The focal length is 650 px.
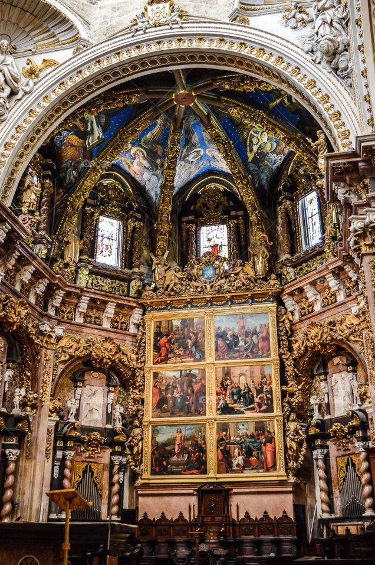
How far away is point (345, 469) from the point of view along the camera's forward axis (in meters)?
18.6

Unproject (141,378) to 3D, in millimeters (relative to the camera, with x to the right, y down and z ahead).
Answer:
(-1531, 3142, 21498)

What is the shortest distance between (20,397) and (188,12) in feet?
39.8

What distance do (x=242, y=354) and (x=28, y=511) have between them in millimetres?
7936

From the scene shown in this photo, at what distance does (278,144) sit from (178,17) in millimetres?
5924

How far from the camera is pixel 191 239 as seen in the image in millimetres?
24366

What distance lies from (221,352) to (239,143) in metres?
7.30

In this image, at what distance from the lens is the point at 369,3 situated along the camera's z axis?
1423 centimetres

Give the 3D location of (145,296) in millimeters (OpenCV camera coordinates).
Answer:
(-1455, 462, 22309)

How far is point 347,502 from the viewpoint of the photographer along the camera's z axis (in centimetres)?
1815

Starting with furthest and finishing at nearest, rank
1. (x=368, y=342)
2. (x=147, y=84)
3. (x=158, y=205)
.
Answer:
(x=158, y=205) → (x=147, y=84) → (x=368, y=342)

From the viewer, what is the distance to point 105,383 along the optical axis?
21586 millimetres

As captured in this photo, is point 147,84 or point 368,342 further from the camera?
point 147,84

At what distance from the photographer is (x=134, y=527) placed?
30.1 ft

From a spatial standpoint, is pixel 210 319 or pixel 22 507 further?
pixel 210 319

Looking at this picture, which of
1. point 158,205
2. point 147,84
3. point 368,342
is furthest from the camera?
point 158,205

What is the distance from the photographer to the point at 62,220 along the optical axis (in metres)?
21.6

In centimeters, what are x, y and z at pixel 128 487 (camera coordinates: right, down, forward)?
(-189, 649, 2089)

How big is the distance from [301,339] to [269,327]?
127 centimetres

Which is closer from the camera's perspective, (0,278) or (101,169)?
(0,278)

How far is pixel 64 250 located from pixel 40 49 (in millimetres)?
6434

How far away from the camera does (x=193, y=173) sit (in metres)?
24.7

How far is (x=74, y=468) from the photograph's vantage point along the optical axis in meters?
19.8
